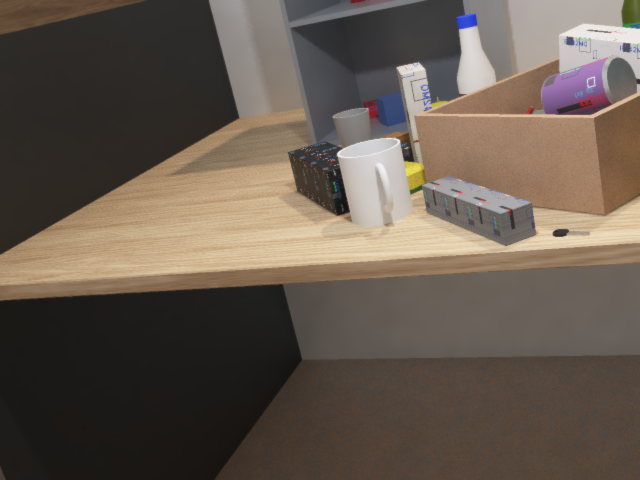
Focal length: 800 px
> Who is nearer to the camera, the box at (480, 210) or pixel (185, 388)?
The box at (480, 210).
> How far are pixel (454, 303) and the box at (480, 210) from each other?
Approx. 130.6 centimetres.
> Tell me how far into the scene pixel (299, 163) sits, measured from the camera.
Approx. 131.8 centimetres.
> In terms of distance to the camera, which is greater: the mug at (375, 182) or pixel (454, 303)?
Pixel (454, 303).
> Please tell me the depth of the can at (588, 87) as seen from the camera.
Approx. 107.6 centimetres.
